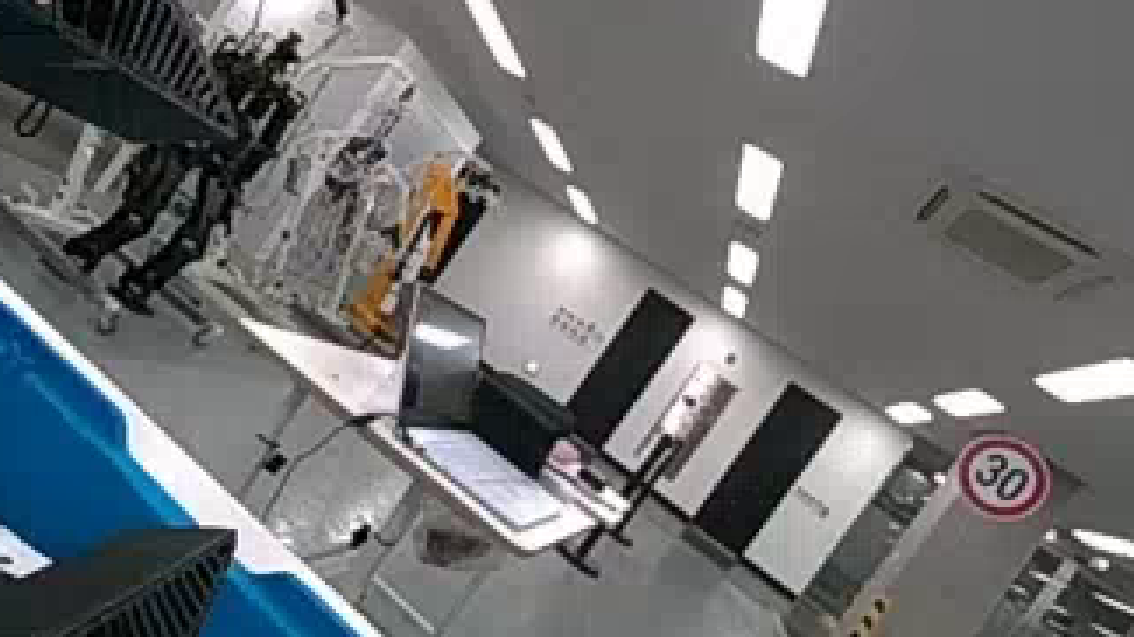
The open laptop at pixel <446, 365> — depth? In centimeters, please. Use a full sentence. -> The distance from the camera to the open laptop at pixel <446, 365> is 132.8 centimeters.
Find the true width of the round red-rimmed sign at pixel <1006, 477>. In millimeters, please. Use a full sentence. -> The round red-rimmed sign at pixel <1006, 477> measures 499 millimeters across.
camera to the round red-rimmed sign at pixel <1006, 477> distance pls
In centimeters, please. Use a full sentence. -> The distance between the lens and the round red-rimmed sign at pixel <1006, 477> is 416.5 centimeters.
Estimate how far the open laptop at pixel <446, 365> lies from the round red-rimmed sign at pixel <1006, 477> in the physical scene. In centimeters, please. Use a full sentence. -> A string stretched from the round red-rimmed sign at pixel <1006, 477> to the open laptop at pixel <446, 365> would measure 410.4 centimeters.
